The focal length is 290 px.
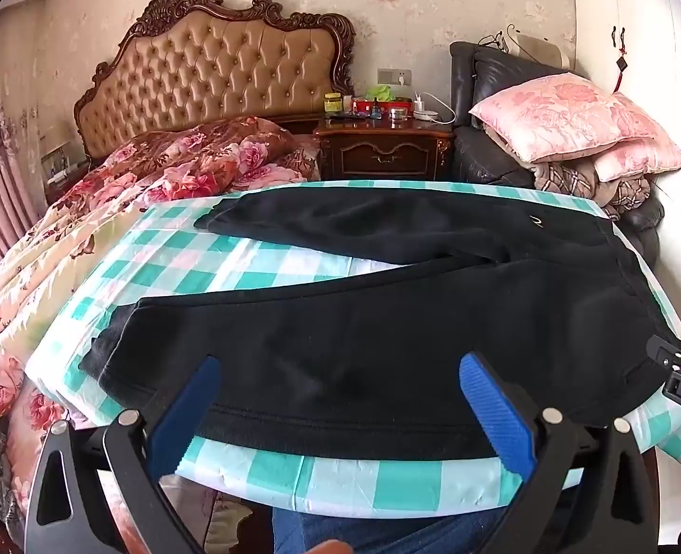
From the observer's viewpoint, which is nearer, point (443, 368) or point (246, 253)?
point (443, 368)

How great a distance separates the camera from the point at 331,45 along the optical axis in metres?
1.088

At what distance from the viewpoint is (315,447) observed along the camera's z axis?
22.2cm

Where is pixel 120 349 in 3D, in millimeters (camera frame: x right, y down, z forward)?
(-291, 97, 295)

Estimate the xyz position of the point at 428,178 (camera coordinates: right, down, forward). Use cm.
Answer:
(37.9, -42.1, 116.2)

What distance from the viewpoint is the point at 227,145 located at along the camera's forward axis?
1.037 metres

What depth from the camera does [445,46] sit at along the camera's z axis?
1.071 meters

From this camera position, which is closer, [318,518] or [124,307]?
[318,518]

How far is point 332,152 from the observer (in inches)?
44.36

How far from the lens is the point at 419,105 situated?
45.33 inches

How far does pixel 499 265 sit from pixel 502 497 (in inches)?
11.35

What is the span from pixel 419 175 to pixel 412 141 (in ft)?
0.509

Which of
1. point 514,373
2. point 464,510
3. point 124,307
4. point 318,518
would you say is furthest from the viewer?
point 124,307

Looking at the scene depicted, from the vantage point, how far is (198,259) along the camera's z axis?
467mm

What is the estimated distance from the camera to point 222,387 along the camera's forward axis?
26.8 cm

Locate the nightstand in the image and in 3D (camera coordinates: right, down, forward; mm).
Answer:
(385, 147), at (183, -526, 1093)

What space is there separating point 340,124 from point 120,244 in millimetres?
972

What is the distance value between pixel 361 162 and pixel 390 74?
606 millimetres
